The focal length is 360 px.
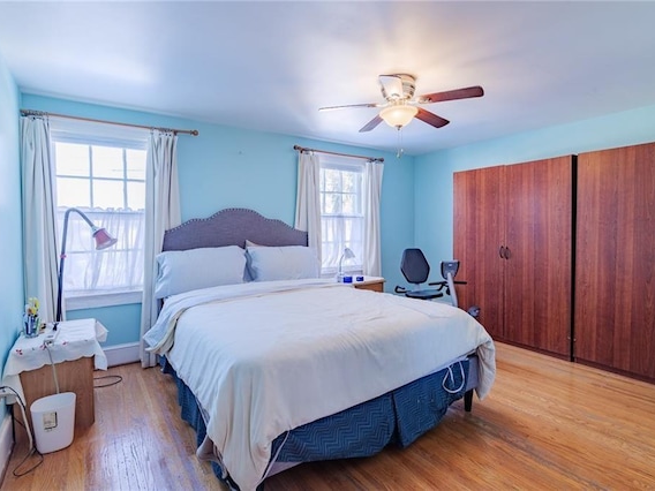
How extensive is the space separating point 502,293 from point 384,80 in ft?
9.00

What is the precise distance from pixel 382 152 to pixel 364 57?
2895mm

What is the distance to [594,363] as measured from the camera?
10.8 feet

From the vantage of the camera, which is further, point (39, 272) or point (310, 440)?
point (39, 272)

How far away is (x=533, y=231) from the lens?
3690 millimetres

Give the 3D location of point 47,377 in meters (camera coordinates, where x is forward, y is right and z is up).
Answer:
(2.21, -1.73, -0.82)

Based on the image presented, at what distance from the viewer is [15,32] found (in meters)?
2.05

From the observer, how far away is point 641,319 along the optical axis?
301 cm

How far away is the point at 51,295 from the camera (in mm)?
2916

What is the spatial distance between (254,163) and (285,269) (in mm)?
1303

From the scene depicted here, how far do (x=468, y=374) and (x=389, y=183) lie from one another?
134 inches

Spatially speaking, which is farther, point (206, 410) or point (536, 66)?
point (536, 66)

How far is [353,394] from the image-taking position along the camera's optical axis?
177cm

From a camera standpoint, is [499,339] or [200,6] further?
[499,339]

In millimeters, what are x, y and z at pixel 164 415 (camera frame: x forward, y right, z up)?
(2461, -1123, -1172)

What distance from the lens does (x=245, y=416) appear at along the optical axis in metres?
1.49

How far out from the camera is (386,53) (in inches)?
89.2

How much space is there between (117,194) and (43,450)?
211 cm

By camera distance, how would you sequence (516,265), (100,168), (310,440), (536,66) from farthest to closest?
(516,265) → (100,168) → (536,66) → (310,440)

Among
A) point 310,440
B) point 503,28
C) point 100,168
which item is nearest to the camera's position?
point 310,440

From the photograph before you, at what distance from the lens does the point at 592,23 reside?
195cm

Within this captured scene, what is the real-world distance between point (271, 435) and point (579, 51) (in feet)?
9.28

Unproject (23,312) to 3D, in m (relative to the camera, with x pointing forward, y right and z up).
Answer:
(2.78, -2.36, -0.53)
